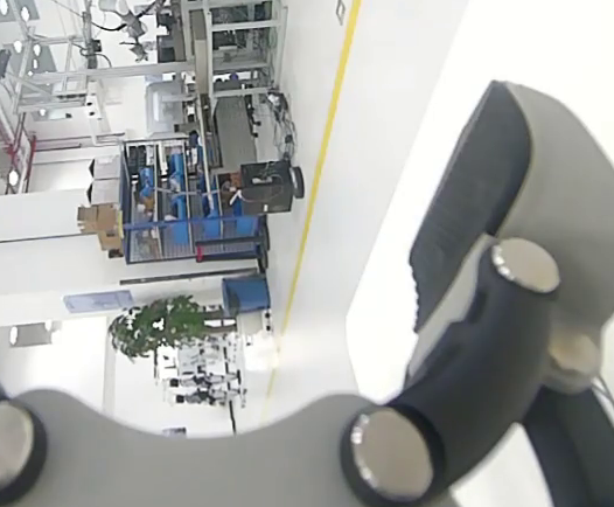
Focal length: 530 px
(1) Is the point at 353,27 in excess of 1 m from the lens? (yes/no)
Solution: Yes
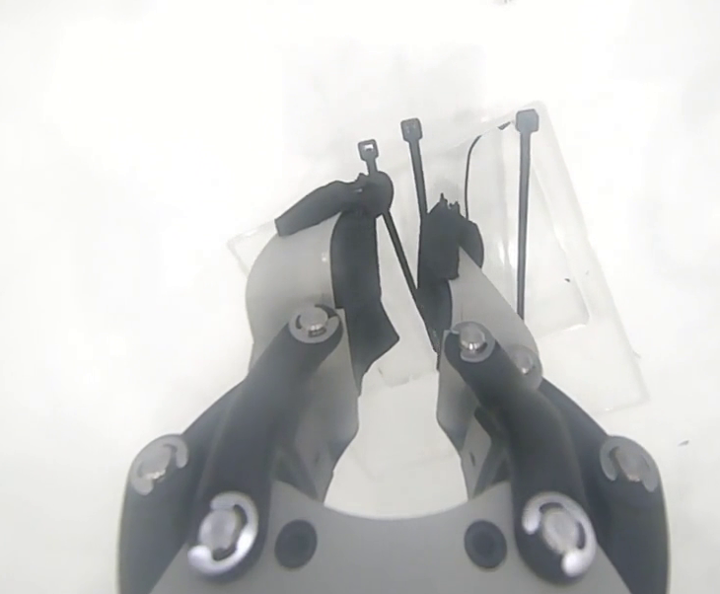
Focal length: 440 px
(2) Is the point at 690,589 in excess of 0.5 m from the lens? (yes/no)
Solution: No
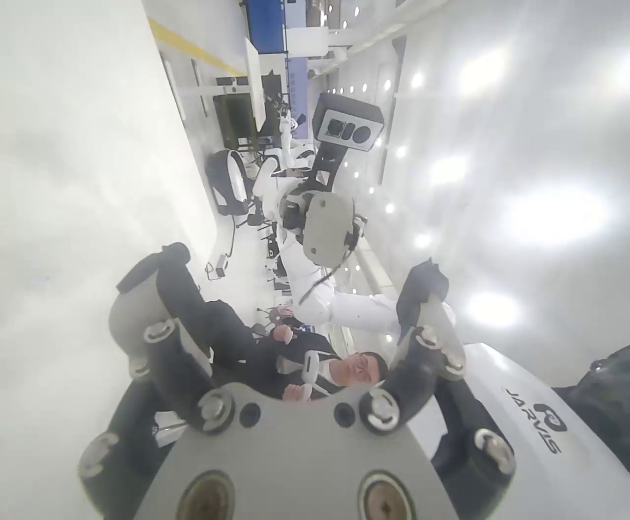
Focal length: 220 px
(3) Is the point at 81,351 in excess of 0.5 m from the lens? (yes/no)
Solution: No
